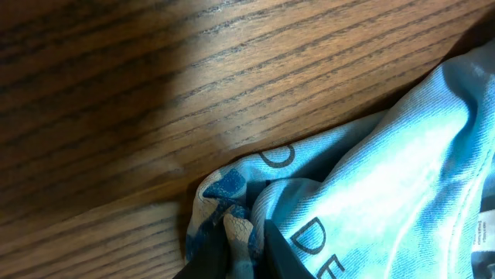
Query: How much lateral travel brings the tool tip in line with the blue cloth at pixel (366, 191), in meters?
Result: Close to 0.052 meters right.
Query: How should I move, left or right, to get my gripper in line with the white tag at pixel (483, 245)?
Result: The white tag at pixel (483, 245)? right.
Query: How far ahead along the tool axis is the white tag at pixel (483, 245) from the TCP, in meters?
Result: The white tag at pixel (483, 245) is 0.027 meters ahead.
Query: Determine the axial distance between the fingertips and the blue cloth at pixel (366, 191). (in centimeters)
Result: Estimated 1.7 centimeters.
